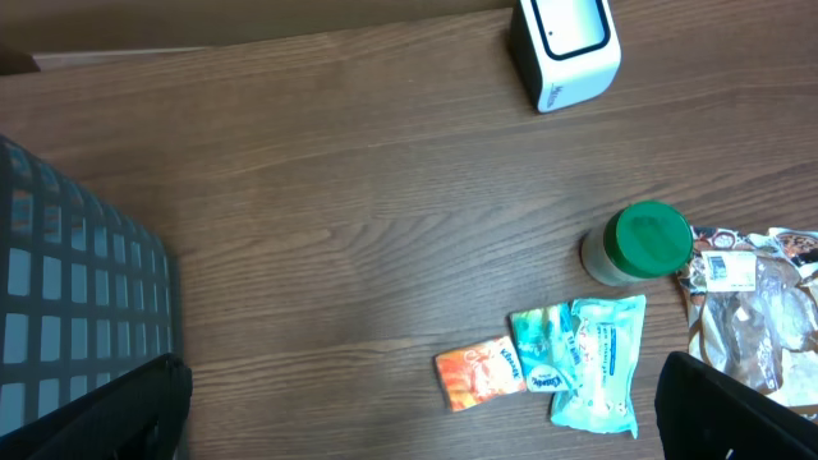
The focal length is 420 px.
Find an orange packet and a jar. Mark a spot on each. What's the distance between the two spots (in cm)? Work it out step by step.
Orange packet: at (478, 368), depth ≈ 38.0 cm
Jar: at (637, 248), depth ≈ 35.0 cm
Gap in the image plane ≈ 17.1 cm
Depth gap = 38.0 − 35.0 = 3.0 cm
Total distance = √(gap in the image plane² + depth gap²) = √(17.1² + 3.0²) = 17.4 cm
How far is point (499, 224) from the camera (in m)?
0.45
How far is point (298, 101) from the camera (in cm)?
49.0
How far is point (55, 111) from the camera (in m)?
0.50
